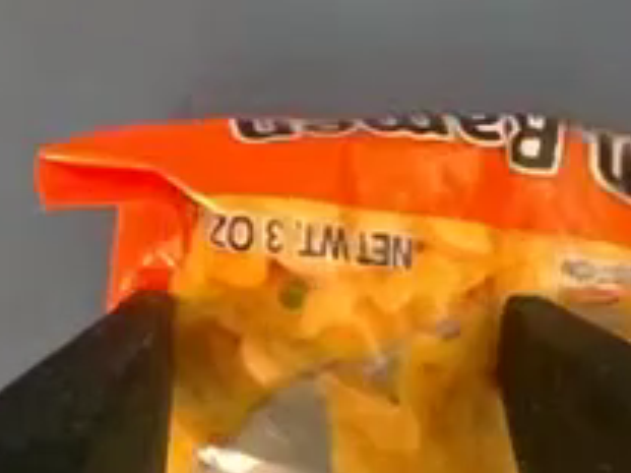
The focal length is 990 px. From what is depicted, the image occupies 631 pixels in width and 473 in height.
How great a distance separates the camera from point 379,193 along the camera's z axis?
10.1 cm

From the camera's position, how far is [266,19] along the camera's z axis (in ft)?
0.380

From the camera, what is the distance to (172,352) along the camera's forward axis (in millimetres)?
101

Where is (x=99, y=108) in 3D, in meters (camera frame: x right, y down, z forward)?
(-0.026, -0.016, 0.117)

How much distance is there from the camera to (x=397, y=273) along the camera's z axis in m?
0.100

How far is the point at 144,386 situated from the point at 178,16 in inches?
1.85

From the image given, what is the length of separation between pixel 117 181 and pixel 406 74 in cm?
4.0

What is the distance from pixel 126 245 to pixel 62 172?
10mm

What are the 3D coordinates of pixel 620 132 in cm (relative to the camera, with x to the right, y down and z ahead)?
(3.8, -1.3, 12.6)

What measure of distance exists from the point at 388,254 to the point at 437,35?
0.107ft

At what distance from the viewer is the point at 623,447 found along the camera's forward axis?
3.20 inches

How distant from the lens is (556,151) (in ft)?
0.346

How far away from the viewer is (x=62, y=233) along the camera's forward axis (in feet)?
0.403

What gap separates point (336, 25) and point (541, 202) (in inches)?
1.28

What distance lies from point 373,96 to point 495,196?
0.081 ft

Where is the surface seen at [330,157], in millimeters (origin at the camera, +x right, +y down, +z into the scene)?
(1, -8, 101)

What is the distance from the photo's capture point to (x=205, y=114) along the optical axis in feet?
0.391

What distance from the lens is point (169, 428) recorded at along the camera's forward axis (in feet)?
0.335
